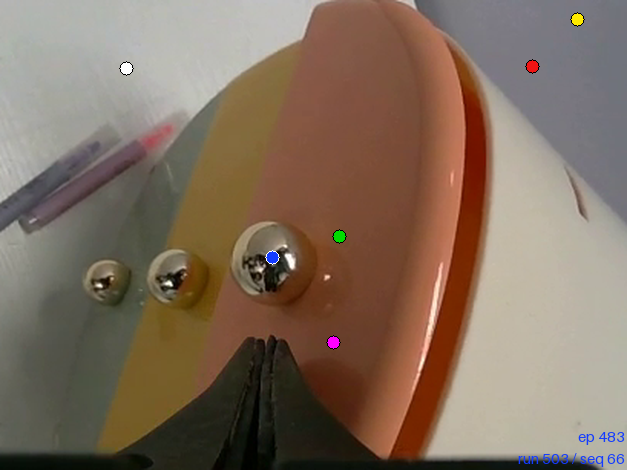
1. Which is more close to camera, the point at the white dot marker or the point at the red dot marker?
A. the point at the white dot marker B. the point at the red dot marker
A. the point at the white dot marker
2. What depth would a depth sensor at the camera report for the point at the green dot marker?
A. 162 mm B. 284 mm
A. 162 mm
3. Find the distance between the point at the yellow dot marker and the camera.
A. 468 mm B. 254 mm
A. 468 mm
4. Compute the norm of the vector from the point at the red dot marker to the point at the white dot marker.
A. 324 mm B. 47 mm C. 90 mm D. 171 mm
A. 324 mm
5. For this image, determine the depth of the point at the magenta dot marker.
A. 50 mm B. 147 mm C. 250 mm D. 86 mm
B. 147 mm
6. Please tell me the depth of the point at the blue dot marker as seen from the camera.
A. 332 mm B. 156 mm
B. 156 mm
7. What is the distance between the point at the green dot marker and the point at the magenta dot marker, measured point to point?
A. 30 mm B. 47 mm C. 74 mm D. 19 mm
A. 30 mm
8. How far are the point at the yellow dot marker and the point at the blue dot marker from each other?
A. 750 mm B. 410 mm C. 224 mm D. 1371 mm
B. 410 mm
